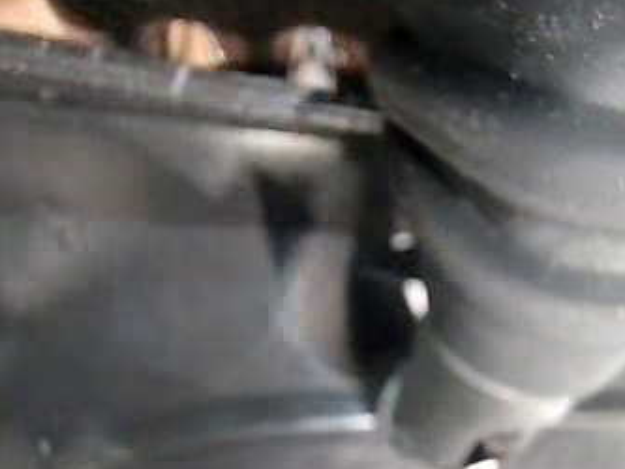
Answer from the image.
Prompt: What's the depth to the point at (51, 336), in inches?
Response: 4.0

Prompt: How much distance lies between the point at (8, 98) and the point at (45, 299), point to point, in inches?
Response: 1.3

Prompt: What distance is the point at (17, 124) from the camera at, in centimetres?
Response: 9.5

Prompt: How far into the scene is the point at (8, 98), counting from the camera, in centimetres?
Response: 9.3

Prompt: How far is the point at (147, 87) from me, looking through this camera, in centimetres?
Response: 9.2

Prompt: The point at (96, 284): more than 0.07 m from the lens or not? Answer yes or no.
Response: yes

